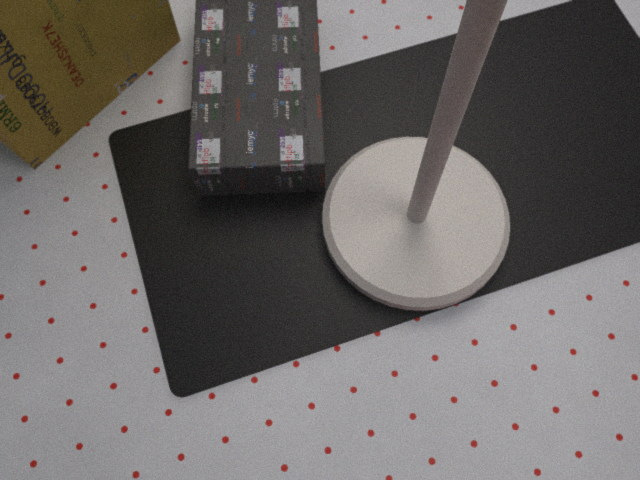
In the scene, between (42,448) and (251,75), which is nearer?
(42,448)

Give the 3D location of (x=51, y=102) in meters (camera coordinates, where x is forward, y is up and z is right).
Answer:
(0.453, 0.098, -0.191)

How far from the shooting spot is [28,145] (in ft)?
1.510

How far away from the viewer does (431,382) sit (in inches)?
16.51

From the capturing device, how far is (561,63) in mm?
515

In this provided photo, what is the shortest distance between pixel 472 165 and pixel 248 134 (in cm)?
16.2

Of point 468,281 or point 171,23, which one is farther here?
point 171,23

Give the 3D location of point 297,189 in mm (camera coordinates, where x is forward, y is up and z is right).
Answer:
(467, 37, -17)

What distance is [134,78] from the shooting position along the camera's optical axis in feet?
1.672

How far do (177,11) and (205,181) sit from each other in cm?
18.3

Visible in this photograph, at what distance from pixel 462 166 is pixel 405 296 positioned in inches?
4.26

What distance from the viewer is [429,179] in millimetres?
379

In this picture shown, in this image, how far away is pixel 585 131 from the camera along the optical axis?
1.609 ft

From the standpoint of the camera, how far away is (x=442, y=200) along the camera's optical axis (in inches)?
17.65

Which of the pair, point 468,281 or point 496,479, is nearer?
point 496,479

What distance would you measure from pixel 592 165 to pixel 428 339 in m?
0.187

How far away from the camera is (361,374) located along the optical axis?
0.422 m
